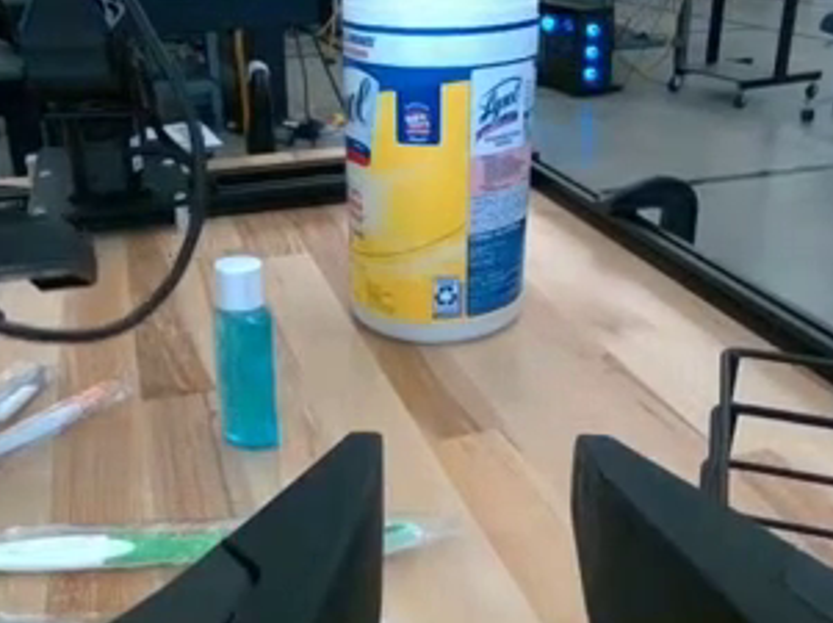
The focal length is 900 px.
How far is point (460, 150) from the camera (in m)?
0.483
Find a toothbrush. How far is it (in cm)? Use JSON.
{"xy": [76, 549], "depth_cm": 36.2}
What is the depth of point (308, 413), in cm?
46.7
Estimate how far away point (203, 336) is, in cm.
54.9
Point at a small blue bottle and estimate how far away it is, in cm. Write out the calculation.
Position in the image: (242, 314)
Opposite edges: (239, 255), (250, 446)
Apparent size = √((250 − 239)² + (446 − 255)²) = 191 px
Real size ≈ 9.3 cm
Distance = focal length × real size / apparent size = 900 × 9.3 / 191 = 43.8 cm
